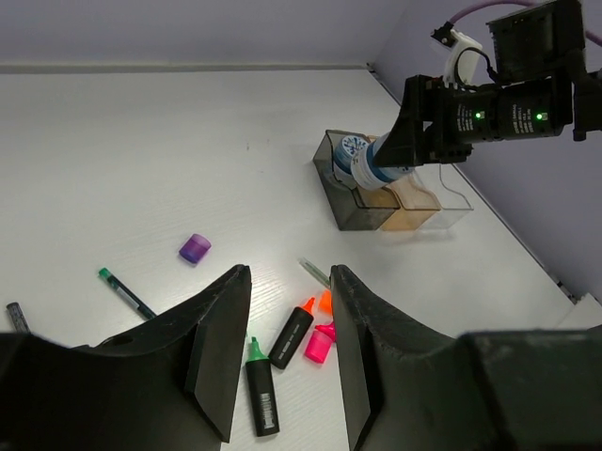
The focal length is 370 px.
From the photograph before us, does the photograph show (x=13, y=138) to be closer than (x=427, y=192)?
Yes

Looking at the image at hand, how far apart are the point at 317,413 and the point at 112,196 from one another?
0.35 meters

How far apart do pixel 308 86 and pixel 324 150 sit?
0.23 meters

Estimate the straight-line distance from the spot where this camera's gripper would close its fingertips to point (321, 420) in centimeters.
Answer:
31.3

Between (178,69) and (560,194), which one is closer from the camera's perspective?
(178,69)

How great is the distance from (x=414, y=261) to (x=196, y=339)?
553mm

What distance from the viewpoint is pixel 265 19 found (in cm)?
67.9

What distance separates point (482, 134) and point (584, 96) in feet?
0.31

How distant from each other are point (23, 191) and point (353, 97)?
0.64 m

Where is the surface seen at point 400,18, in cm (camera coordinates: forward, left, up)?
(87.3, -23.1, 51.0)

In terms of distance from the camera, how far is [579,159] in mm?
674

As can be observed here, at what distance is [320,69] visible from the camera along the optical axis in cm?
83.6

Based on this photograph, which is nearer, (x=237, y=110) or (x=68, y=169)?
(x=68, y=169)

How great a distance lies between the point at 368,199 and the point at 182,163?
0.27 meters

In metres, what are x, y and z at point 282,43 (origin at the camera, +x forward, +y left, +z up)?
(0.748, 0.043, 0.383)

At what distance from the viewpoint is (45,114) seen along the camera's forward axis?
1.560 feet

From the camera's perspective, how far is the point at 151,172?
1.609 feet

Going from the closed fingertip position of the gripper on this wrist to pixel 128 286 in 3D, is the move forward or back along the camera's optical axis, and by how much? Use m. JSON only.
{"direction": "forward", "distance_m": 0.247}

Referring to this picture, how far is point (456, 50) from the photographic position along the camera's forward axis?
1.320 feet

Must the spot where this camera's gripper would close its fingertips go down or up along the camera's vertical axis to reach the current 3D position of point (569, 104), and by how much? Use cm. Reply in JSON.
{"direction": "up", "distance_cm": 13.2}

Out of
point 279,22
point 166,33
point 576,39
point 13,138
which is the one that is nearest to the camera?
point 576,39

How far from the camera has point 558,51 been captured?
0.32 metres

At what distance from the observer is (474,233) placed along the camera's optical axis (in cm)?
70.1

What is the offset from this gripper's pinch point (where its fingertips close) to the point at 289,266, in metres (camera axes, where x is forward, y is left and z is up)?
(0.344, 0.013, -0.031)

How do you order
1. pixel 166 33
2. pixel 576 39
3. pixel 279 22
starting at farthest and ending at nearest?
pixel 279 22
pixel 166 33
pixel 576 39

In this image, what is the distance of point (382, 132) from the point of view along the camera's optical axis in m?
0.78

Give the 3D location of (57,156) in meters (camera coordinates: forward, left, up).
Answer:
(0.449, 0.303, 0.092)
